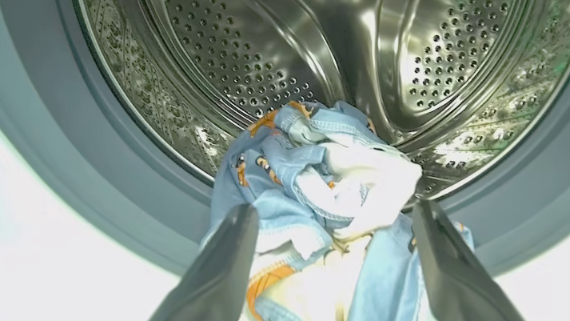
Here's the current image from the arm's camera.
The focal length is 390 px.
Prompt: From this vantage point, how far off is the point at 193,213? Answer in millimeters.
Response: 239 mm

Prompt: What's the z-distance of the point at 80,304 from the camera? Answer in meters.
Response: 0.237 m

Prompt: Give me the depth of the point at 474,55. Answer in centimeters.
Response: 45.8 cm

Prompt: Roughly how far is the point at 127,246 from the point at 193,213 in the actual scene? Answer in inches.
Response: 1.5 in

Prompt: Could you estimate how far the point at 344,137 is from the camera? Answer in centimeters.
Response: 27.7 cm

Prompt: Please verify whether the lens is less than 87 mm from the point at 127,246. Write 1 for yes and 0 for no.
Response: 0

